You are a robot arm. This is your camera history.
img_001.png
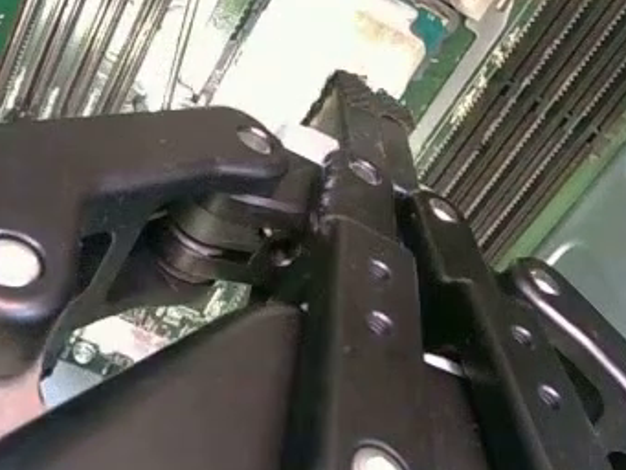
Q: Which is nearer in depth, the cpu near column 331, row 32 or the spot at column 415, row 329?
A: the spot at column 415, row 329
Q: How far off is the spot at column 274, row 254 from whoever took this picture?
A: around 4.5 inches
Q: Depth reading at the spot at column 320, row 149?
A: around 5.3 inches
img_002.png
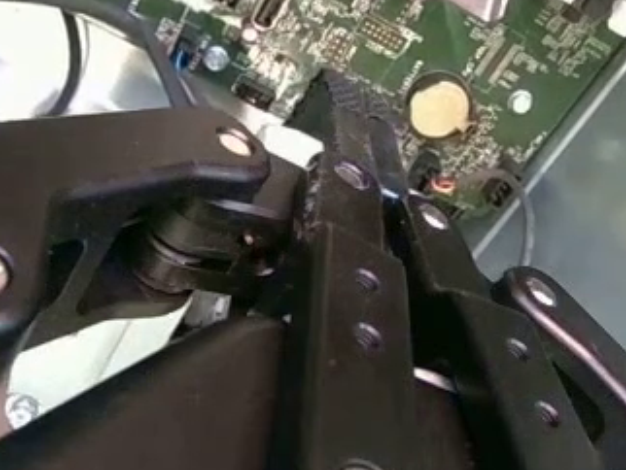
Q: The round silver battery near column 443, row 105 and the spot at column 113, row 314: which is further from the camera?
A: the round silver battery near column 443, row 105
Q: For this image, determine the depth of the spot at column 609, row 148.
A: around 9.2 inches
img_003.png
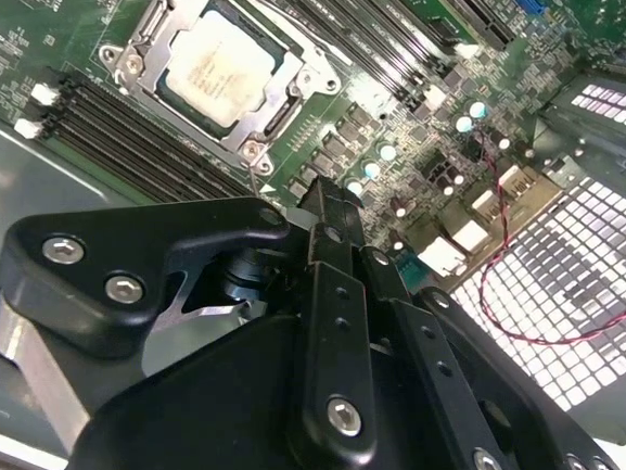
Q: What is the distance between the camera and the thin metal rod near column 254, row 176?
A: around 9.4 inches
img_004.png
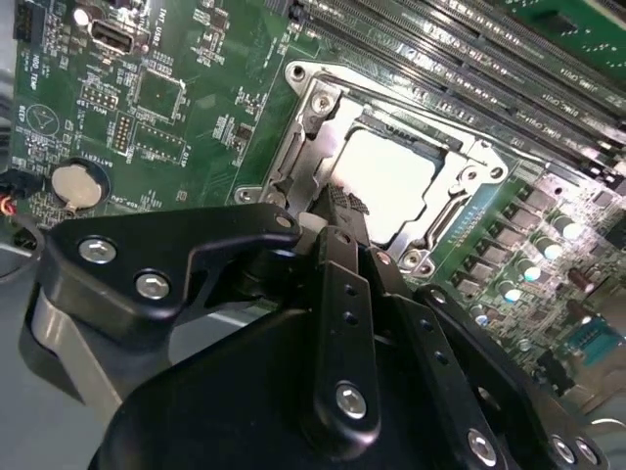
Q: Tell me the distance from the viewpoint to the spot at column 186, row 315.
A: around 3.6 inches
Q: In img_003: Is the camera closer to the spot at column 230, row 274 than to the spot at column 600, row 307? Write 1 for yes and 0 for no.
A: 1
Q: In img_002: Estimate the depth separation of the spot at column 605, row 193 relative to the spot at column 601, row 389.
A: around 4.6 inches
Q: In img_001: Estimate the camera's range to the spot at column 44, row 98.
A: around 7.9 inches
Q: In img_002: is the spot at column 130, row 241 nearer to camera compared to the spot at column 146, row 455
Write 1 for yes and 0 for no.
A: 0
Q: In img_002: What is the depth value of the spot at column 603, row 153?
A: around 9.2 inches
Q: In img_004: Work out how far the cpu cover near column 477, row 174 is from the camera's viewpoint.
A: around 6.3 inches
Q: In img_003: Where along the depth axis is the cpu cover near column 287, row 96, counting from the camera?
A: around 8.4 inches
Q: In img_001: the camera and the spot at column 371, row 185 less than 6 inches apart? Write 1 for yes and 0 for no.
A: 1
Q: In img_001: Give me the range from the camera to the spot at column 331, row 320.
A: around 3.1 inches
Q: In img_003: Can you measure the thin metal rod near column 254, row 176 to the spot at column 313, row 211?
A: around 4.0 inches
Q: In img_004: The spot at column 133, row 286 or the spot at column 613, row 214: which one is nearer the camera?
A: the spot at column 133, row 286
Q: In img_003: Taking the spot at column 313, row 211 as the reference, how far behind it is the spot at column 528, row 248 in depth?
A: around 2.7 inches
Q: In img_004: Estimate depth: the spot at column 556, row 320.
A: around 8.3 inches
